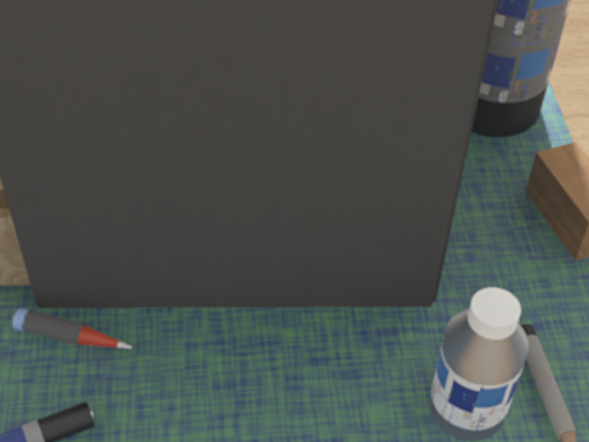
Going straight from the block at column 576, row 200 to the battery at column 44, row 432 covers 43 cm.
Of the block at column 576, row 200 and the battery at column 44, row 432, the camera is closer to the battery.
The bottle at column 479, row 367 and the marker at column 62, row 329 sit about 30 cm from each other.
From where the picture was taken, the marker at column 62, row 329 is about 71 cm away.
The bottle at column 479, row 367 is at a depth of 62 cm.
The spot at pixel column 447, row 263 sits 78 cm from the camera.
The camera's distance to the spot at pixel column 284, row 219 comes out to 68 cm.
